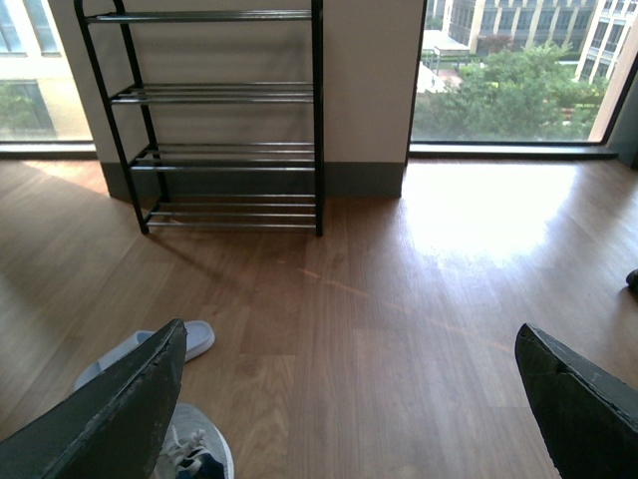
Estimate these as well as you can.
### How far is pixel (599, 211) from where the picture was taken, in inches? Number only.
47.5

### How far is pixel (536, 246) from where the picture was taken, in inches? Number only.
40.8

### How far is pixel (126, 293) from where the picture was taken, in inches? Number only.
35.1

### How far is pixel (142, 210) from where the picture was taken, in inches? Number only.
48.3

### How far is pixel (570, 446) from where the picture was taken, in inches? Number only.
3.2

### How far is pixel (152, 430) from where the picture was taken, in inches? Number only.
3.2

